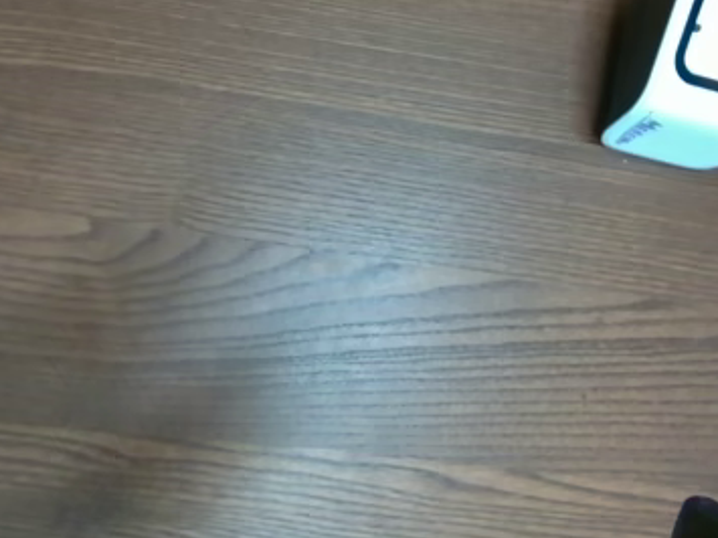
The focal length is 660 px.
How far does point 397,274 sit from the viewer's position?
41.3cm

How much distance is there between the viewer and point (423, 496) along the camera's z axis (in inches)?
15.78

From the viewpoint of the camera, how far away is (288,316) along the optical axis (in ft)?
1.298

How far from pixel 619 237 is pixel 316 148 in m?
0.208

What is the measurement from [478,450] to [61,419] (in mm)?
251

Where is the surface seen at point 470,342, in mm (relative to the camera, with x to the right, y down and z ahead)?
(69, 47, 417)

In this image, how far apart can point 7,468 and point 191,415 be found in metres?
0.107

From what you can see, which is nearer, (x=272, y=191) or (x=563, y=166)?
(x=272, y=191)

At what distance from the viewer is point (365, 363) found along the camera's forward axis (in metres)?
0.402

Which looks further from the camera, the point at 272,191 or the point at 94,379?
the point at 272,191

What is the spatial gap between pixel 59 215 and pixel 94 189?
2.5cm

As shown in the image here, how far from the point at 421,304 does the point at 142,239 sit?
0.174m

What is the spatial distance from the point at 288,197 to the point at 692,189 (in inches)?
10.81

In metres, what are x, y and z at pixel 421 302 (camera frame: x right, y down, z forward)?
(0.038, 0.021, 0.414)

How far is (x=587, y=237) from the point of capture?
1.450 ft

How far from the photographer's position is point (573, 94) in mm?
451

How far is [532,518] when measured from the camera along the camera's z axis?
16.28 inches

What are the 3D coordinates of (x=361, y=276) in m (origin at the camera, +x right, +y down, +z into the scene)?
(0.000, 0.005, 0.408)

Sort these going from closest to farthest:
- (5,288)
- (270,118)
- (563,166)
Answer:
(5,288) → (270,118) → (563,166)

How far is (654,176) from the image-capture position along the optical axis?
0.457m

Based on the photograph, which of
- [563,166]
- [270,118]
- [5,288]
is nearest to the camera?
[5,288]

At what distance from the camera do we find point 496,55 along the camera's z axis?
1.453 feet

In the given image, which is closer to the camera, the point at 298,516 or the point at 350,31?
the point at 298,516
